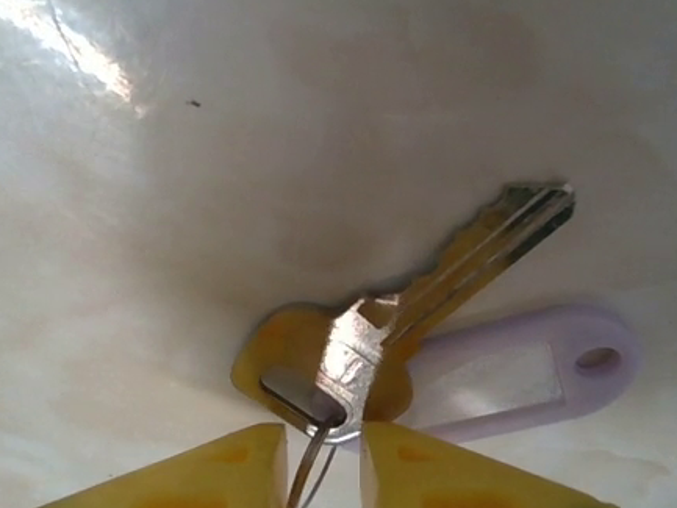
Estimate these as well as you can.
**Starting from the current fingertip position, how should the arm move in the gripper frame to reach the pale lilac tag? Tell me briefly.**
The move is 0.030 m to the right, 0.012 m up and 0.004 m forward.

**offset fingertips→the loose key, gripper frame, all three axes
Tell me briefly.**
0.018 m to the right, 0.031 m up and 0.000 m back to get there.

